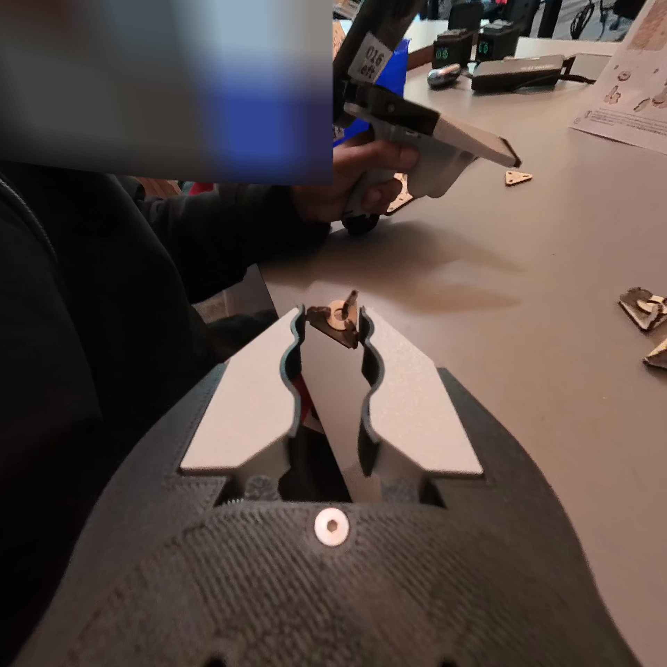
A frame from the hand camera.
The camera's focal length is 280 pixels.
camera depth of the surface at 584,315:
8.2 inches.
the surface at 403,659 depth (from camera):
1.5 inches.
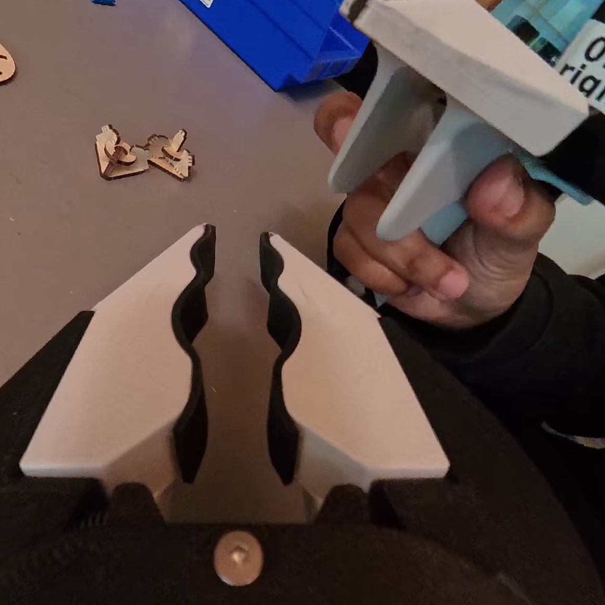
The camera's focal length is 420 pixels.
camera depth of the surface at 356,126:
5.1 inches.
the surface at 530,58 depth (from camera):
3.8 inches.
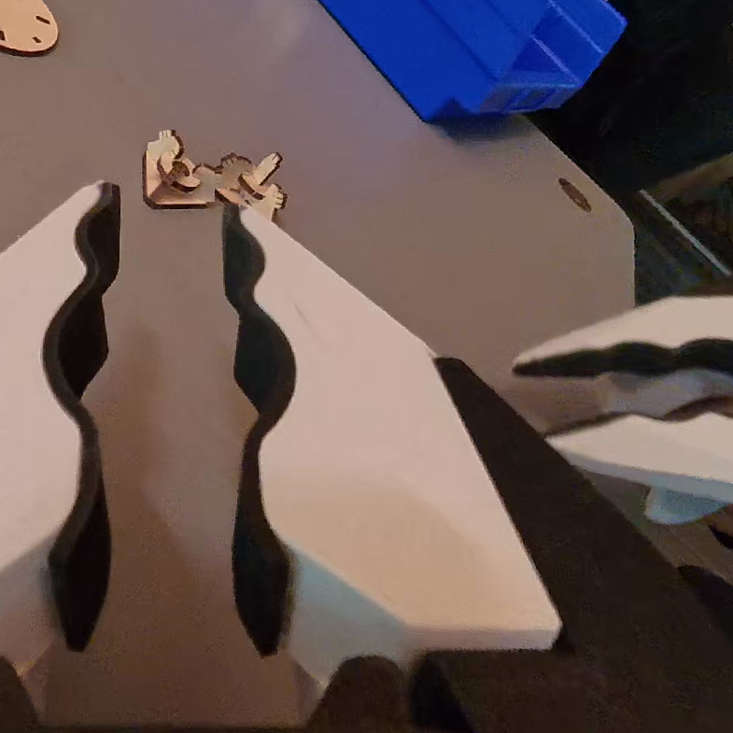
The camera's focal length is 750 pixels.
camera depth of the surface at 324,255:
12.6 inches.
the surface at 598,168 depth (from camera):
77.7 inches.
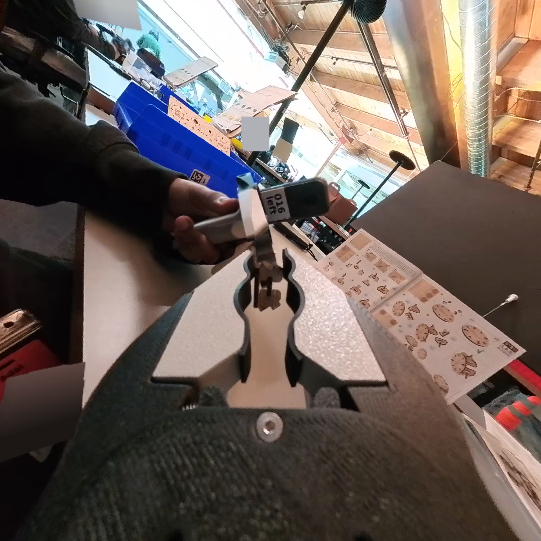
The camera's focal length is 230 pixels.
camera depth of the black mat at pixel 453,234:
19.0 inches.
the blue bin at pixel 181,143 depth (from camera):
17.2 inches.
